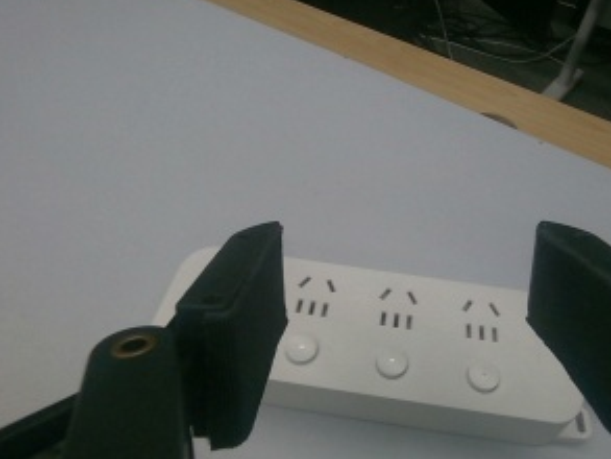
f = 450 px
Calculate the distance from the power strip at [386, 359] to the spot at [299, 424]. Give it in cm. Return JSON.

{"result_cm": 5.5}

what depth is the power strip at [386, 359] at
Give it in cm. Return JSON.

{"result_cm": 20.4}

Based on this photo, what's the distance between the spot at [603, 92] and the spot at [355, 101], in cm? Return JSON.

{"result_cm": 167.3}

Find the depth of the spot at [386, 435]. Give it in cm. Return JSON.

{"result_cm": 21.4}

What distance separates the spot at [466, 403] from the camera, in cm? Return JSON.

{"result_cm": 19.0}

From the camera, how far is the spot at [603, 92], in cm? Return JSON.

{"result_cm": 159.0}

